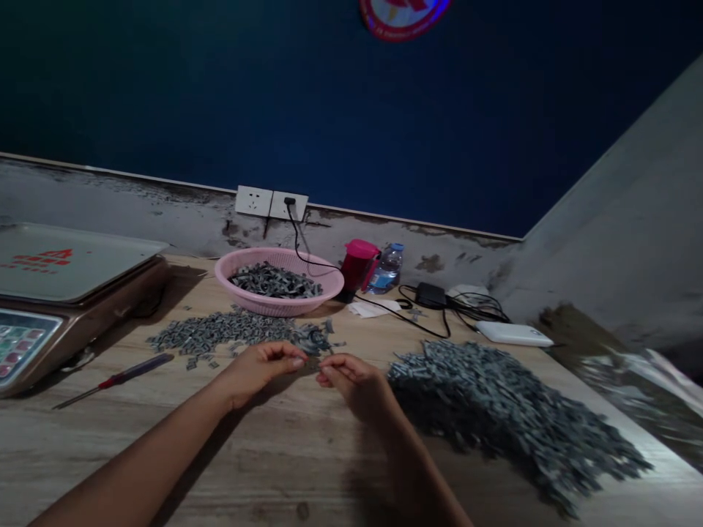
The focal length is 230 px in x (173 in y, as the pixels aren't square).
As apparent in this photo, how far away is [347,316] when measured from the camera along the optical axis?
54.9 centimetres

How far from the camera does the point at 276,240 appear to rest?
2.081 feet

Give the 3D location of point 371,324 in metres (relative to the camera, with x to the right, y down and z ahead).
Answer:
(0.038, 0.184, 0.548)

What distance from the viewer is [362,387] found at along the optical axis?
0.285 m

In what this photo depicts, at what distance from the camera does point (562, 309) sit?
87.2cm

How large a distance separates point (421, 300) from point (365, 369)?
0.438 m

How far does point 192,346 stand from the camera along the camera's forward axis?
13.37 inches

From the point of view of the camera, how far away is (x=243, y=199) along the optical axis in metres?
0.537

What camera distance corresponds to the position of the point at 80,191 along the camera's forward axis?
450mm

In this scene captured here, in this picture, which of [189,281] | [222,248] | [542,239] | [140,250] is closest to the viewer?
[140,250]

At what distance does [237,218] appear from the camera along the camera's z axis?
0.567m

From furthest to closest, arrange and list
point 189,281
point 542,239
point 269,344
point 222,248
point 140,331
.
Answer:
point 542,239 > point 222,248 > point 189,281 > point 140,331 > point 269,344

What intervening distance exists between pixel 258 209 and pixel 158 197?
26.0cm

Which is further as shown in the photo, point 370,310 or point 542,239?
point 542,239

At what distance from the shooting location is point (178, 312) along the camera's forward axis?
40.3 centimetres

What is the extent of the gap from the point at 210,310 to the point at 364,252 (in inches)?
15.31

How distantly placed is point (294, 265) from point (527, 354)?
0.616 metres

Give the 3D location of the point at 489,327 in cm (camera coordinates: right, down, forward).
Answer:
(32.7, 20.9, 65.4)

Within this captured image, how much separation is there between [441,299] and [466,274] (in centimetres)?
18.6

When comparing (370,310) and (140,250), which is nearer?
(140,250)

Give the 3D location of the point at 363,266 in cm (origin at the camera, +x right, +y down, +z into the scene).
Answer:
(2.6, 1.0, 63.7)

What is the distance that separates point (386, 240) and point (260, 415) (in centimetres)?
57.0

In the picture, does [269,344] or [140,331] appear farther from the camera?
[140,331]
